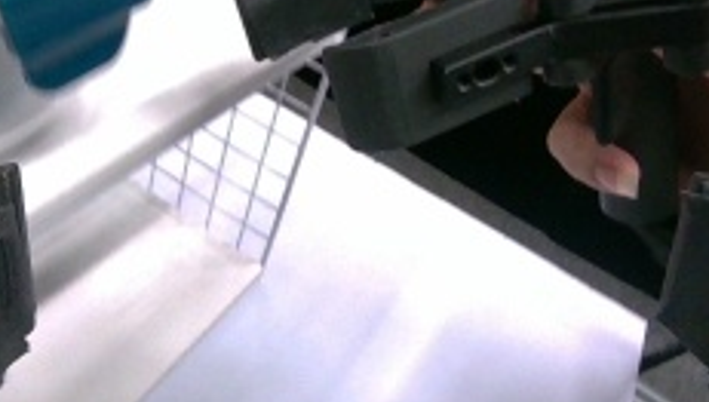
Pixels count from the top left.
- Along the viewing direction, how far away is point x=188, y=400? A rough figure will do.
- Estimated at 37 centimetres.
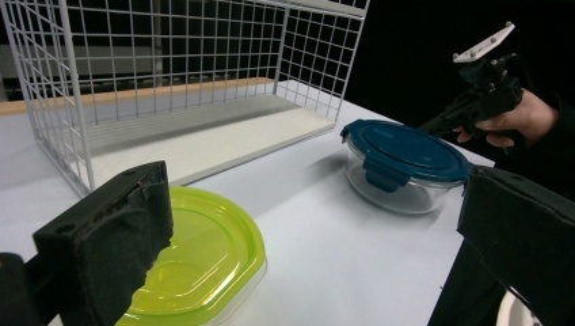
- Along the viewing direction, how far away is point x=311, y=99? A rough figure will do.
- Estimated at 67 centimetres.
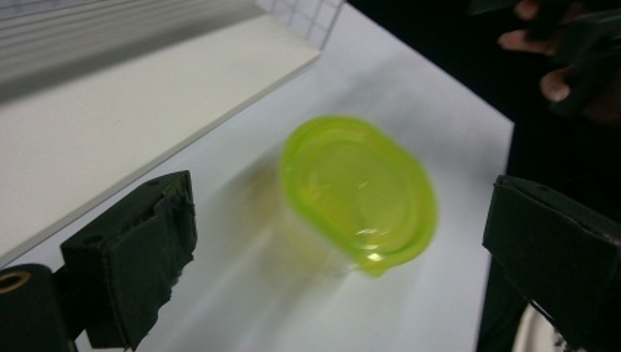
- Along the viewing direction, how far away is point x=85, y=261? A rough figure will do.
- Estimated at 6 centimetres.
